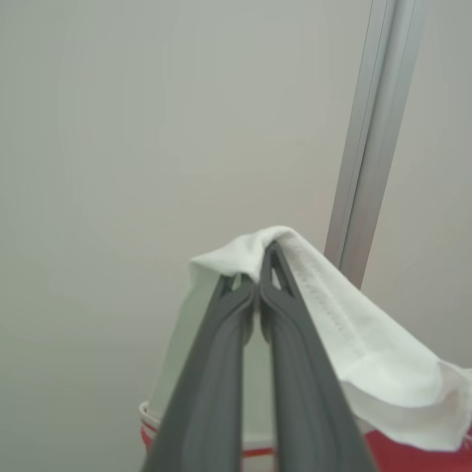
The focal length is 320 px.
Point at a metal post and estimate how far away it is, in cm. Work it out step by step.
Location: (375, 130)
Edge pixels: (347, 134), (396, 144)
Span in the image = sqrt((396 - 347)^2 + (144 - 134)^2) = 50 px
True span: about 6.4 cm
Depth = focal length * true span / span in the image = 320 * 6.4 / 50 = 41.0 cm
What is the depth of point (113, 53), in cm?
34.2
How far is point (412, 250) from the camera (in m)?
0.454
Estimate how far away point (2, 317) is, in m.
0.392
